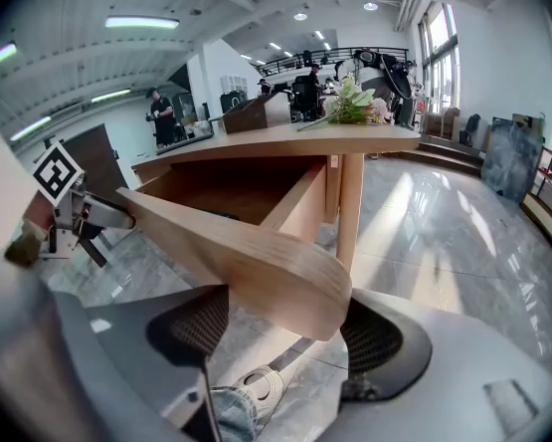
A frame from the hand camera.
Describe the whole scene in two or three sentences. A gripper's two jaws are at the front edge of an open wooden drawer under a light wood table, with flowers and a brown box on top. Another device with a black and white square marker is at the left. Behind the table is a large, bright room with a shiny grey floor, tall windows, ceiling lights and a person in dark clothes standing.
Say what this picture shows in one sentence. A wide-angle view from a gripper shows an open wooden drawer in a table inside a bright, spacious room.
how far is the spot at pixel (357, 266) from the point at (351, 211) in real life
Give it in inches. 14.6 inches
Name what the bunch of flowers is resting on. The wooden tabletop
